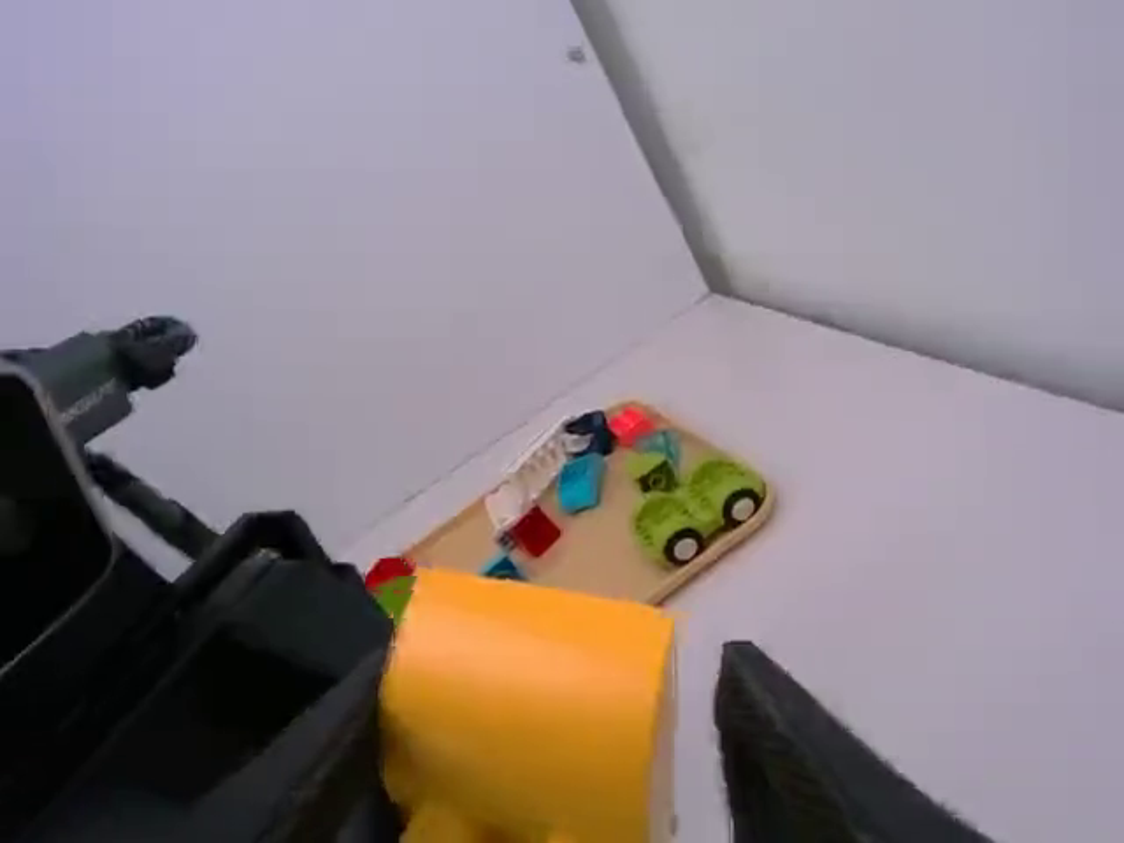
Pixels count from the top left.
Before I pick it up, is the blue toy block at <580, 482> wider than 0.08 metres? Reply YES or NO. NO
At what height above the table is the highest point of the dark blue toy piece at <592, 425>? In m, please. It reaches 0.035 metres.
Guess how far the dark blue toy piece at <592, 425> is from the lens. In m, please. Estimated at 0.648 metres.
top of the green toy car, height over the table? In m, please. It reaches 0.031 metres.
